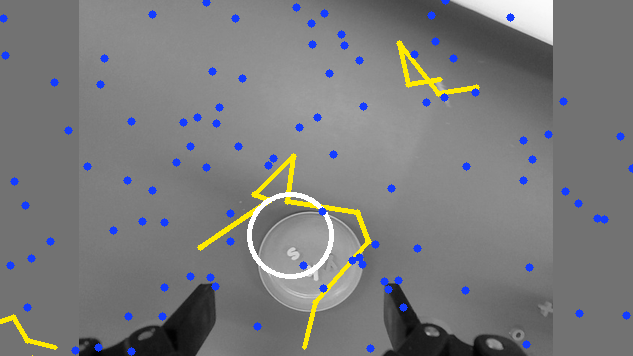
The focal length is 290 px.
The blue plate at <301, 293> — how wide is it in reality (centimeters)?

About 19.9 cm

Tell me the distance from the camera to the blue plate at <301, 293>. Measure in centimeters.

About 56.5 cm

